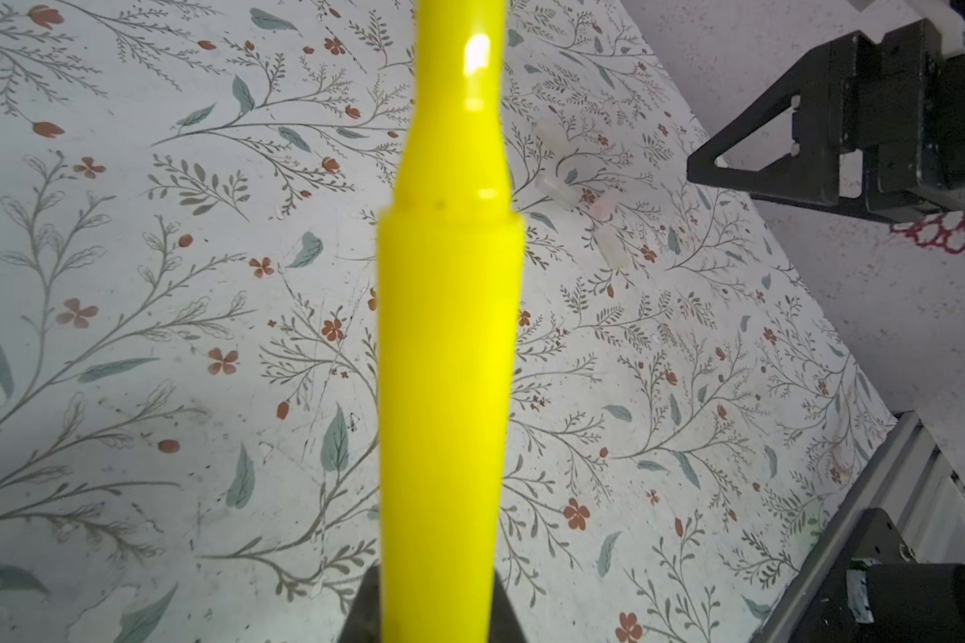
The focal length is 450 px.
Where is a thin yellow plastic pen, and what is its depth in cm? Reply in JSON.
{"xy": [452, 232], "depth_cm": 4.5}
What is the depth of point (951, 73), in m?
0.202
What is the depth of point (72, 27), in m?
0.254
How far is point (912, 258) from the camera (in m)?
0.503
